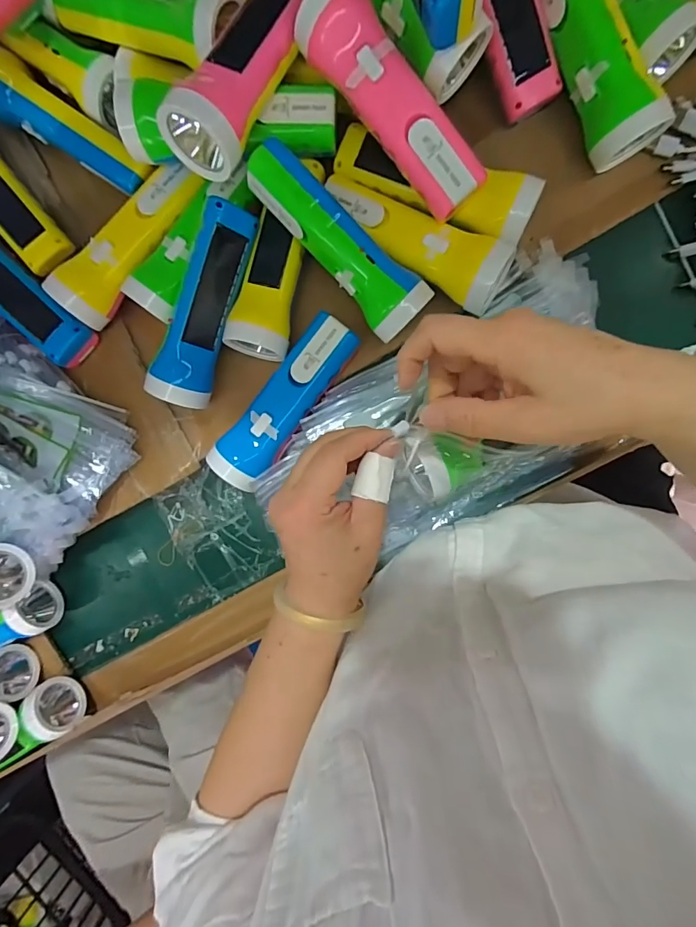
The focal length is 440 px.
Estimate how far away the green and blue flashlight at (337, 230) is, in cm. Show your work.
Edge pixels: (249, 157), (412, 321)
Physical size ≈ 17.3 cm
Size in the image = √((412 − 249)² + (321 − 157)²) = 231 px
Depth = focal length × physical size / size in the image = 440 × 17.3 / 231 = 33.0 cm
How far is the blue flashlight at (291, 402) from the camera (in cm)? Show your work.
Edge pixels: (340, 322), (223, 480)
Physical size ≈ 17.3 cm
Size in the image = √((340 − 223)² + (480 − 322)²) = 197 px
Depth = focal length × physical size / size in the image = 440 × 17.3 / 197 = 38.6 cm
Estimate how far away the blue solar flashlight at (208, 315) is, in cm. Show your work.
Edge pixels: (238, 207), (171, 405)
Physical size ≈ 17.3 cm
Size in the image = √((238 − 171)² + (405 − 207)²) = 209 px
Depth = focal length × physical size / size in the image = 440 × 17.3 / 209 = 36.4 cm
